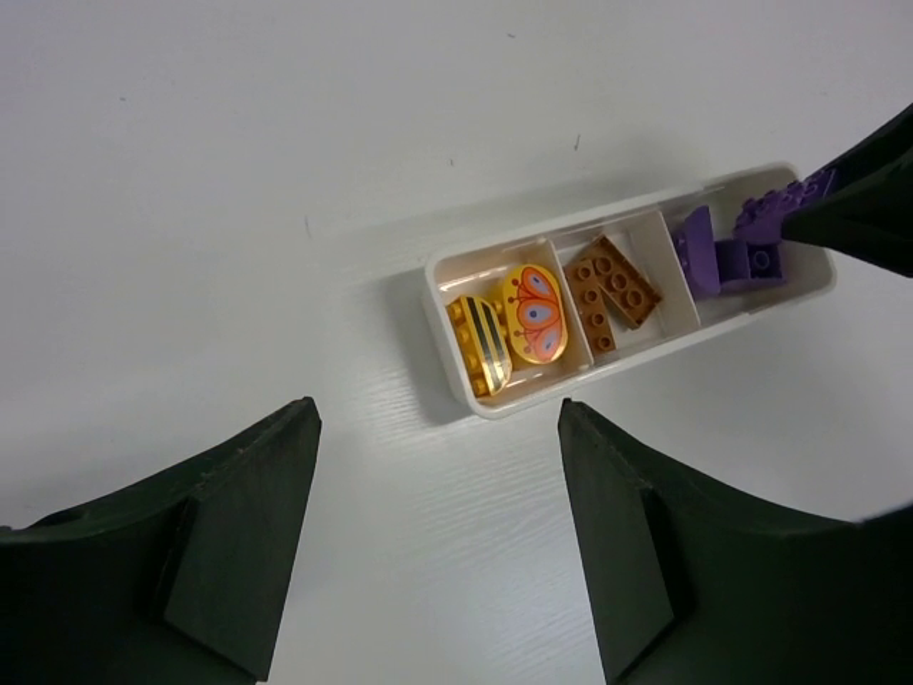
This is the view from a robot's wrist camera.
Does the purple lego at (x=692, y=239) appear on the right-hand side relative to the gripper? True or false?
true
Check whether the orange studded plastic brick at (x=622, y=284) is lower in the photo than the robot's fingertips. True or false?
false
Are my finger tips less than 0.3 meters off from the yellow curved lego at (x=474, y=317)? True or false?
true
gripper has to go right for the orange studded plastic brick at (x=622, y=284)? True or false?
true
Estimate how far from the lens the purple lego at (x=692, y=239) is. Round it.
about 0.39 meters
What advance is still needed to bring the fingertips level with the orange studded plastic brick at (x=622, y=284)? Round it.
about 0.20 meters
